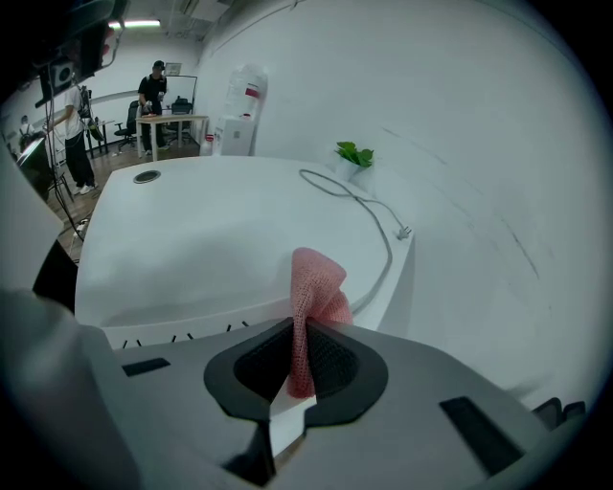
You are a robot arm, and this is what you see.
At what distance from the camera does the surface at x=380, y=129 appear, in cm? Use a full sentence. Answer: The surface at x=380, y=129 lies at roughly 52.1 centimetres from the camera.
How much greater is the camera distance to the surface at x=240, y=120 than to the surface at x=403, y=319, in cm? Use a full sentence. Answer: Measured from the camera, the surface at x=240, y=120 sits behind the surface at x=403, y=319 by 18.1 centimetres.
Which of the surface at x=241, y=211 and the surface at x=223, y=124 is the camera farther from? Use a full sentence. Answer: Checking the surface at x=241, y=211 against the surface at x=223, y=124, the farther from the camera turns out to be the surface at x=223, y=124.
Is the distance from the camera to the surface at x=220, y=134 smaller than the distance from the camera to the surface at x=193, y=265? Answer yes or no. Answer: No
